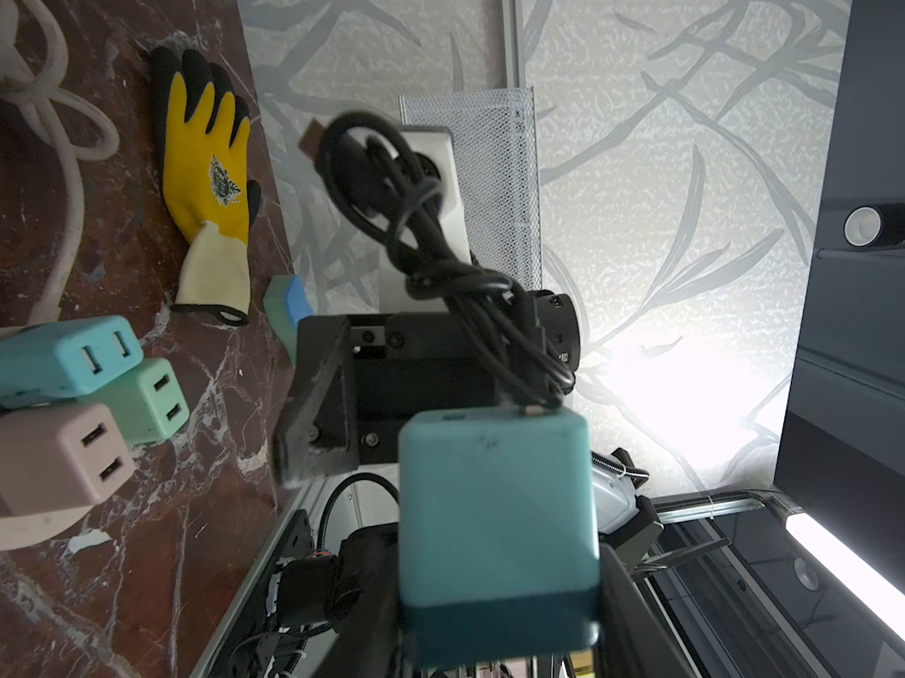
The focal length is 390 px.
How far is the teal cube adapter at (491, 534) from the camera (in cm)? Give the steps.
Actual size ≈ 3.8 cm
Edge pixels: (399, 540), (596, 529)
Size in pixels = √((596 − 399)² + (540 − 529)²) = 197 px
Depth = focal length × actual size / size in pixels = 390 × 3.8 / 197 = 7.5 cm
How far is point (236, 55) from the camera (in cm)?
48.0
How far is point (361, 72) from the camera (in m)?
0.583
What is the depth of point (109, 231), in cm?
27.8
